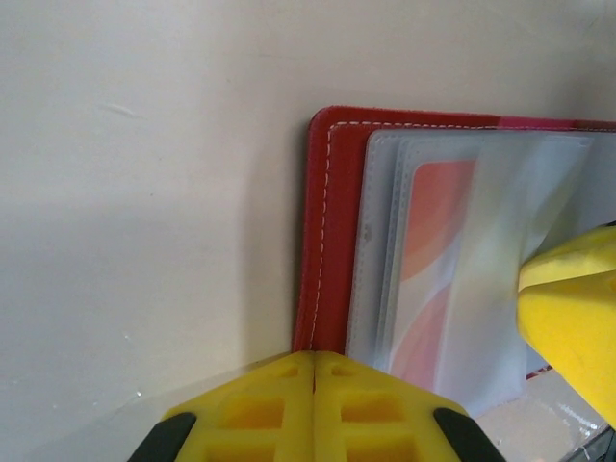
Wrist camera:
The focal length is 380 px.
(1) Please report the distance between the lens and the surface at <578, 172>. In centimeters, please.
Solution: The surface at <578, 172> sits about 13.1 centimeters away.
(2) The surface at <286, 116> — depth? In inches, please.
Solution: Approximately 2.9 inches.
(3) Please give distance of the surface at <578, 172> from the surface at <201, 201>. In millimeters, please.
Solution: About 131 millimeters, straight-line.
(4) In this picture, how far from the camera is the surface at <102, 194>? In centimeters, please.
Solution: The camera is 6.1 centimeters from the surface at <102, 194>.
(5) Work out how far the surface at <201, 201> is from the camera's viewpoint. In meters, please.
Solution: 0.069 meters, roughly.
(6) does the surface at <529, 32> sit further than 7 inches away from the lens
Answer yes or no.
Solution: no
